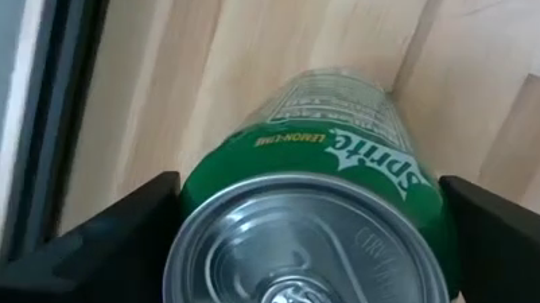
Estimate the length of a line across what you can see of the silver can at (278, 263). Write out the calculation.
Actual size ≈ 4.7 cm
Endpoints: (167, 263), (436, 263)
Size in pixels = 436 − 167 = 269 px
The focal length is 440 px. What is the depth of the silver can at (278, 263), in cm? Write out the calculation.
Depth = focal length × actual size / size in pixels = 440 × 4.7 / 269 = 7.7 cm
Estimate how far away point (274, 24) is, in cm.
19.0
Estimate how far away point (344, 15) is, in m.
0.18
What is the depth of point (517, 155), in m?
0.18
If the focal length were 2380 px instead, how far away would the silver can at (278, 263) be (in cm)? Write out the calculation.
Depth = focal length × actual size / size in pixels = 2380 × 4.7 / 269 = 41.6 cm
